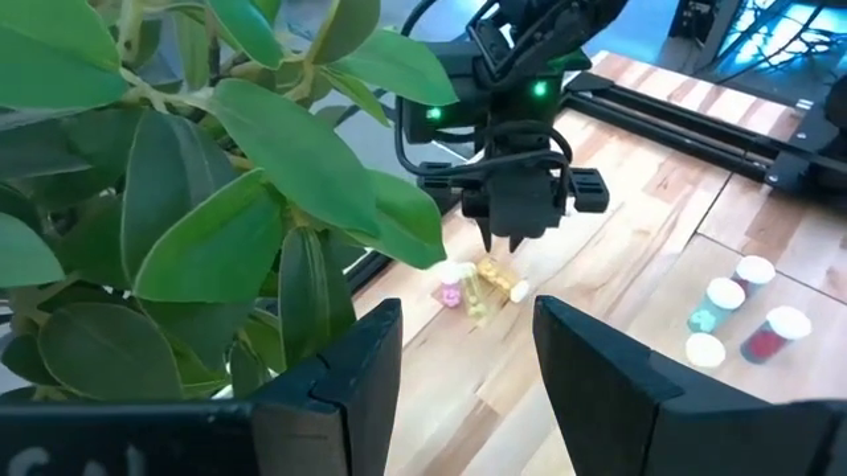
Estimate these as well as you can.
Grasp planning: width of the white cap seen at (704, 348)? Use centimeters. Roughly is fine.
Best guess: 3 centimeters.
